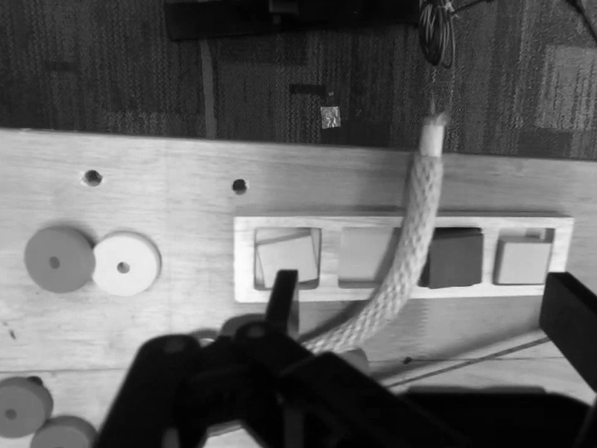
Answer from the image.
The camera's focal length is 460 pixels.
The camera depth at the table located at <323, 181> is 0.27 meters.
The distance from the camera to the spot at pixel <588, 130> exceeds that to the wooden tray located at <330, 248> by 0.92 meters.
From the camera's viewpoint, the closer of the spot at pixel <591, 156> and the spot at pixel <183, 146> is the spot at pixel <183, 146>.
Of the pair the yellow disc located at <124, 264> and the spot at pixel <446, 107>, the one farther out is the spot at pixel <446, 107>.
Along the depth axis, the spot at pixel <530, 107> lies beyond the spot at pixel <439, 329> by 0.86 meters.
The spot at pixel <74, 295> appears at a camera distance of 0.28 meters.
